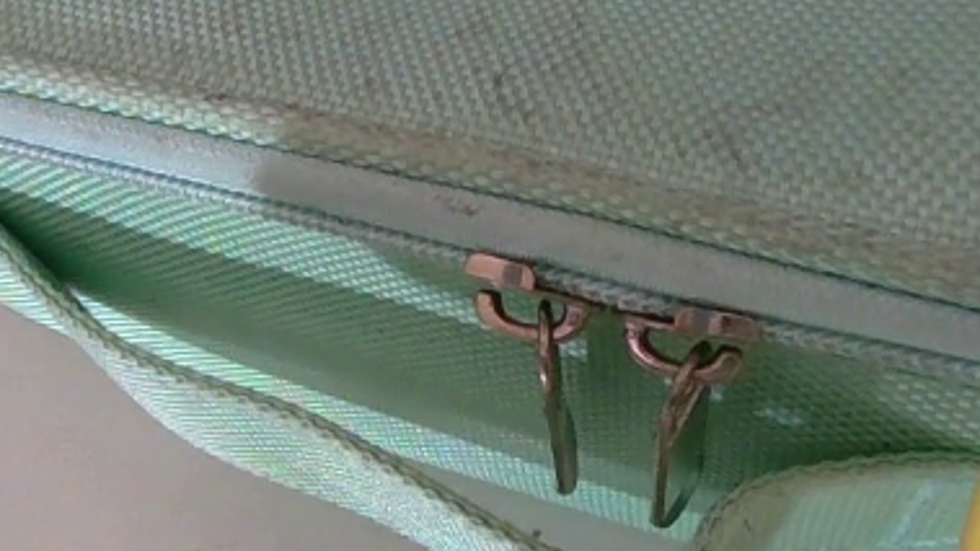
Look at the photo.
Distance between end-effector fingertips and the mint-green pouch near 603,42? It measures 49 millimetres.
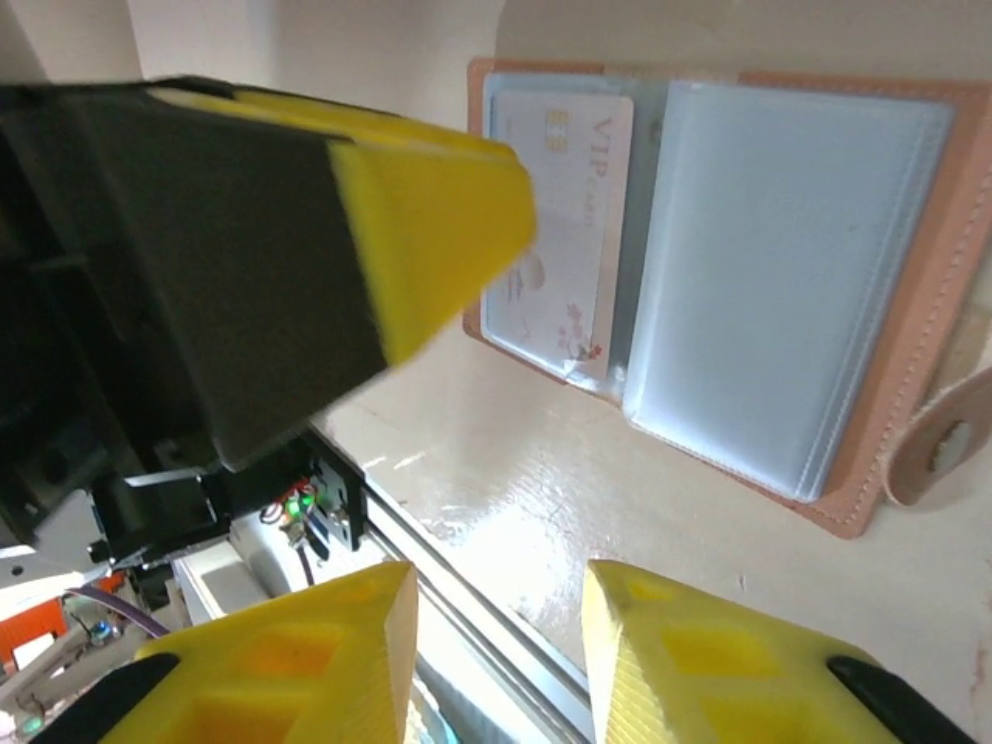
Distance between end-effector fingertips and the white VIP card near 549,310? It measures 127 millimetres.
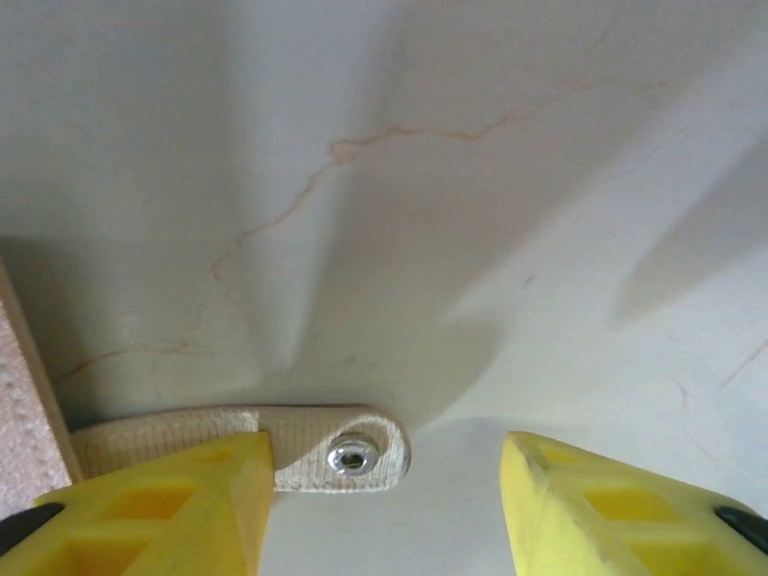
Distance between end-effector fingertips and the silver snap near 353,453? It measures 7 millimetres.
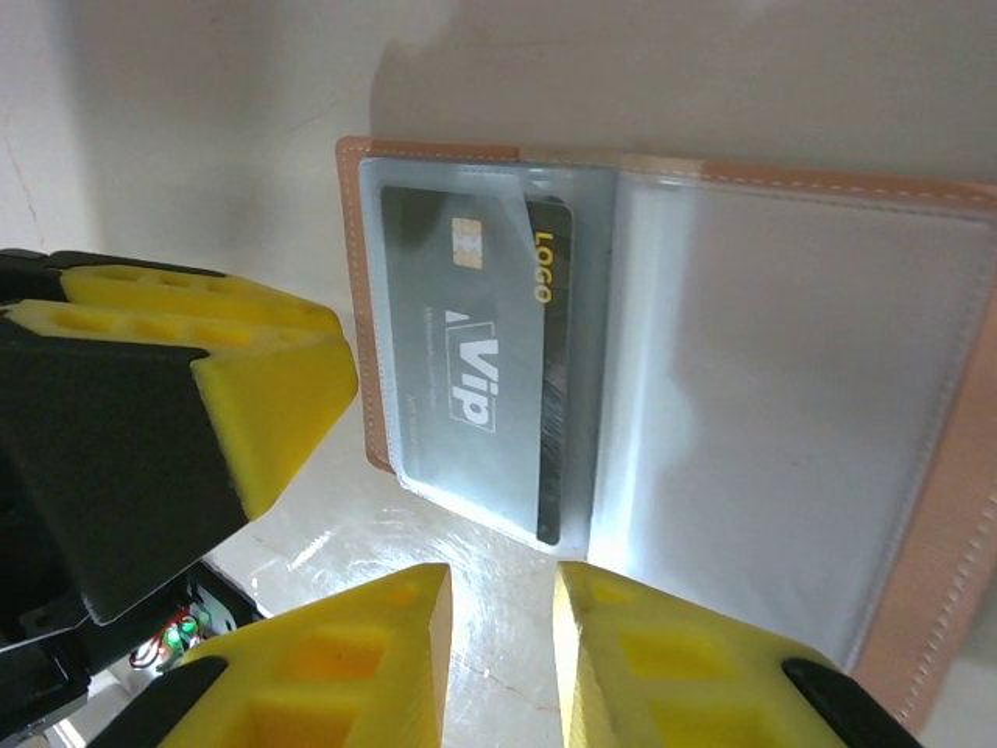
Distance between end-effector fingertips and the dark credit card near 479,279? It measures 70 millimetres.
